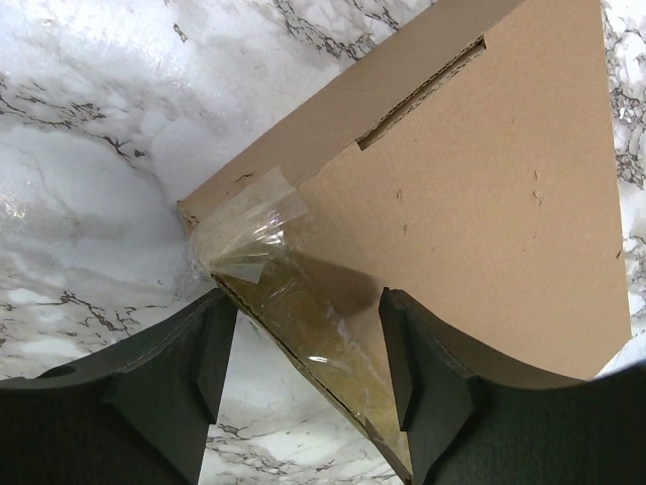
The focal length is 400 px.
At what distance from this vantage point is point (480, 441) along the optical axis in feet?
0.20

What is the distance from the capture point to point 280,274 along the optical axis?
0.13m

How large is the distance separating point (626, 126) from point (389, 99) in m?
0.27

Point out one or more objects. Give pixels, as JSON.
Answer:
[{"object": "clear tape", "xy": [253, 237]}]

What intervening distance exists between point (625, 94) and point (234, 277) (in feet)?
1.05

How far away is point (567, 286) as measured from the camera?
8.60 inches

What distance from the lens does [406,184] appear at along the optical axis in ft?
0.46

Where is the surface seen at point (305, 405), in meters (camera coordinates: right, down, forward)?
(-0.013, 0.098, 0.245)

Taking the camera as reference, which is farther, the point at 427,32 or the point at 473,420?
the point at 427,32

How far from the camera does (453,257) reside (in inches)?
6.54

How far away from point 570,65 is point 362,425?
0.17m

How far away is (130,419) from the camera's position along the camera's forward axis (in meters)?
0.07

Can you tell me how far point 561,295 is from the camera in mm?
219

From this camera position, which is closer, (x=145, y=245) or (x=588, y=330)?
(x=145, y=245)

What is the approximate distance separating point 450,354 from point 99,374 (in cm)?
6.9

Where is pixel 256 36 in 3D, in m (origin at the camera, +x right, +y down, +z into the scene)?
(-0.028, -0.085, 0.160)

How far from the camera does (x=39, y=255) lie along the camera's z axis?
15.1 centimetres

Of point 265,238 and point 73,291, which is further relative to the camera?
point 73,291
